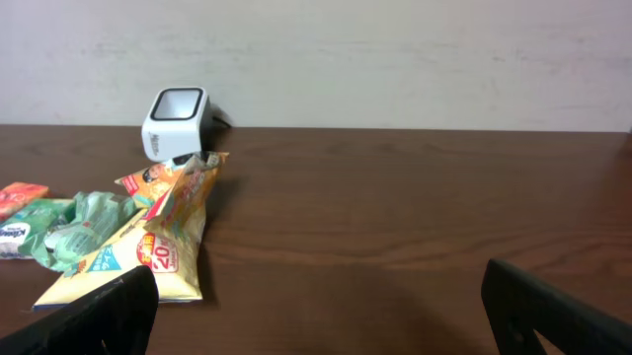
Q: Along the direction of approach, how far does the snack bag located at column 162, row 242 lie ahead of the tips, in inches?
A: 5.8 inches
Q: For the next grasp on the snack bag located at column 162, row 242, shift left or shift right?
A: left
